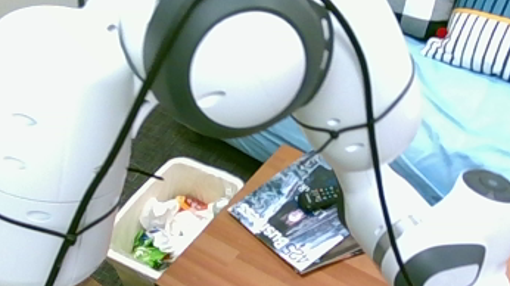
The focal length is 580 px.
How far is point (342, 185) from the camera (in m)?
0.662
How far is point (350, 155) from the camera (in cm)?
46.7
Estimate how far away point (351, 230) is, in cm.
69.7
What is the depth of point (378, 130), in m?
0.447
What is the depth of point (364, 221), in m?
0.669
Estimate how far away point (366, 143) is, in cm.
45.5
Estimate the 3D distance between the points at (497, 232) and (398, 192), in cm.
11.6
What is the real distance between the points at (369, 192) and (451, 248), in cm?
11.7
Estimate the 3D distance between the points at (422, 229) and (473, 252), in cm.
6.0
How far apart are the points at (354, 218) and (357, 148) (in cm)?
23.8
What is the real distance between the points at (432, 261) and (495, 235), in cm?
9.3
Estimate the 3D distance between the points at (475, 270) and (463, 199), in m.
0.081
